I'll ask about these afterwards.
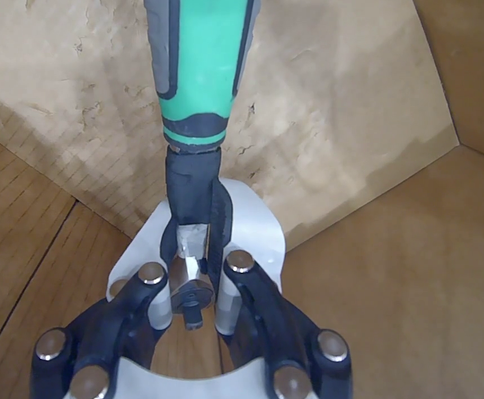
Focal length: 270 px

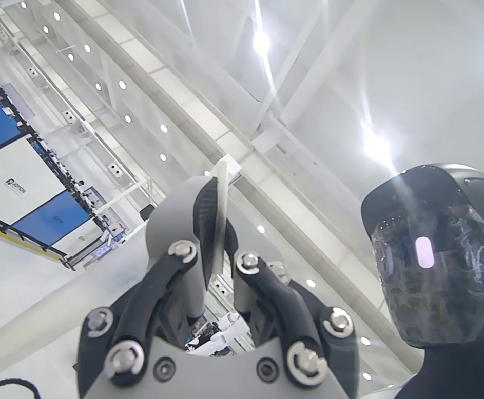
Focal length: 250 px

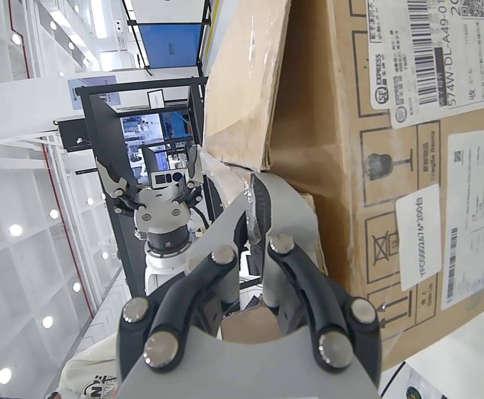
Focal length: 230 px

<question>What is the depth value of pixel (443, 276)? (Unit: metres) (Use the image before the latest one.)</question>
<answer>approx. 0.269 m</answer>
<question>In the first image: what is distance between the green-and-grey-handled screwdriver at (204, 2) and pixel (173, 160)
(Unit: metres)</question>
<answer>approx. 0.054 m</answer>
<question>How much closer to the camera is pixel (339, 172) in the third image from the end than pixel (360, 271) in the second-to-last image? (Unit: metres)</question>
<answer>5.036 m</answer>
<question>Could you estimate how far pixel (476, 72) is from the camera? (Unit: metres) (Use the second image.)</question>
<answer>approx. 2.422 m</answer>
